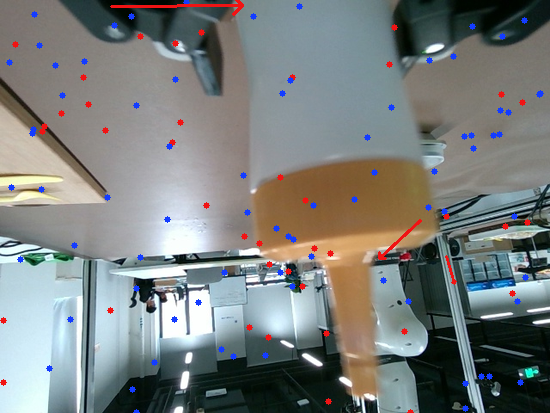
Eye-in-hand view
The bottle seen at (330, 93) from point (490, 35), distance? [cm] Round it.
6
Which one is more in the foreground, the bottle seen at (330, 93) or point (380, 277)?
bottle seen at (330, 93)
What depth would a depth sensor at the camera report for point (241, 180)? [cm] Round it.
55
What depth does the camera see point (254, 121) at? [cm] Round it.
11
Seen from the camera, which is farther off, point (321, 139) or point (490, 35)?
point (490, 35)
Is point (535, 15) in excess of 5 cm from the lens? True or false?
True
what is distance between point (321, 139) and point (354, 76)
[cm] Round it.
2
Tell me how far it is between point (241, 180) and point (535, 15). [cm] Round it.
47
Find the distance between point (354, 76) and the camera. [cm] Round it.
9
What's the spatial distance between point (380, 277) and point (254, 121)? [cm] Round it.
96
